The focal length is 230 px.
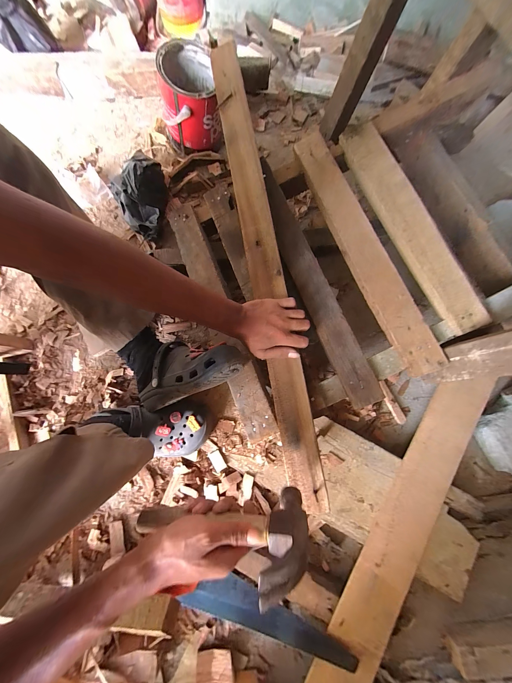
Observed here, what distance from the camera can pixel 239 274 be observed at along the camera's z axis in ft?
1.58

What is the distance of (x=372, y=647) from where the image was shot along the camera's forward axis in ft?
1.35

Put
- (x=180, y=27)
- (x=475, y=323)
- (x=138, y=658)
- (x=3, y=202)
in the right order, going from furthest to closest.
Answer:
(x=180, y=27) > (x=138, y=658) > (x=475, y=323) > (x=3, y=202)

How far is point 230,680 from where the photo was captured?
0.42 metres

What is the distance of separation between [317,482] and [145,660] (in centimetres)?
46.6

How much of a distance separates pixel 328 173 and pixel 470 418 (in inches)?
23.60

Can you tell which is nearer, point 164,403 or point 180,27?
point 164,403

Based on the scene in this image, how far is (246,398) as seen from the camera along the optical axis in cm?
44.3

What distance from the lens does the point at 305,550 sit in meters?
0.24

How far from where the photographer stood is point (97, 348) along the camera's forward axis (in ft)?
1.86

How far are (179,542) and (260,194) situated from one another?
0.54m

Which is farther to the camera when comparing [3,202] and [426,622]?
[426,622]

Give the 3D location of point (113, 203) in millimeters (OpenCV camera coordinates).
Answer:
(-401, -388, 640)

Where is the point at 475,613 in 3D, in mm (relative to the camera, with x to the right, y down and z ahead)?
(432, 536, 448)

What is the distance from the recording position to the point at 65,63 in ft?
2.22

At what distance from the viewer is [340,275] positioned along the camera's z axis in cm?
58.5

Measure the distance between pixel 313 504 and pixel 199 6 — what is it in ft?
4.65

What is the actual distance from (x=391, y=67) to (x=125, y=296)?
104.0cm

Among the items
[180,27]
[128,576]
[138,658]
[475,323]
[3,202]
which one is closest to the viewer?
[3,202]

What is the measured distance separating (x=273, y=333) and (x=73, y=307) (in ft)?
1.12

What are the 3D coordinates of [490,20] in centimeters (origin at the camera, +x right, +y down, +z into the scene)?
(38.1, -52.1, 37.0)

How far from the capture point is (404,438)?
20.43 inches
